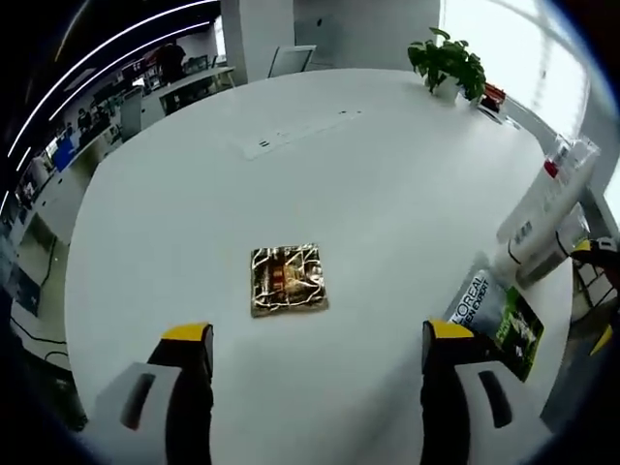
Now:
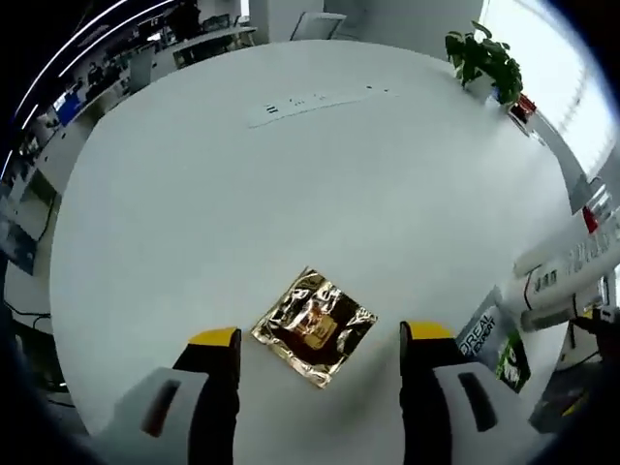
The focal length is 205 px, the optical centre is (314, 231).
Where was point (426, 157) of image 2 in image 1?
[400, 162]
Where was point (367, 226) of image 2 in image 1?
[355, 222]
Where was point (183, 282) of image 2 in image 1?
[206, 286]
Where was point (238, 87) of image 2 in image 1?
[230, 126]
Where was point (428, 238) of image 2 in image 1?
[409, 225]
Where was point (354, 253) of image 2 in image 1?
[347, 244]
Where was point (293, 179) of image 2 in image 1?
[290, 196]
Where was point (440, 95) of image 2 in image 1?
[410, 106]
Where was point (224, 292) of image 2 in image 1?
[243, 288]
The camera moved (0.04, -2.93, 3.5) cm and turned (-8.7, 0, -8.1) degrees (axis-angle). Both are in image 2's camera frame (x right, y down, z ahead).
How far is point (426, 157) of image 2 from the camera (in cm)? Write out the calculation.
Match in image 1: (400, 162)
Lens distortion: too large to triangulate
Estimated depth ≈ 21.9 cm
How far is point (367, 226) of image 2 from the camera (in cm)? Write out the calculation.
Match in image 1: (355, 222)
Lens distortion: small
Corrected for the turn = (355, 222) rotated by (8.7, 0, 8.1) degrees = (359, 196)
Shift in y = 196 − 226 = -30 px
Pixels from centre = 196 − 231 = -35 px
Depth = (focal length × move down − pixels from centre × move ahead) ÷ shift = (205 × (-2.93) − (-35) × 3.5) ÷ (-30) = (-600.65 − (-122.5)) ÷ (-30) = -478.15 ÷ (-30) = 15.9 cm
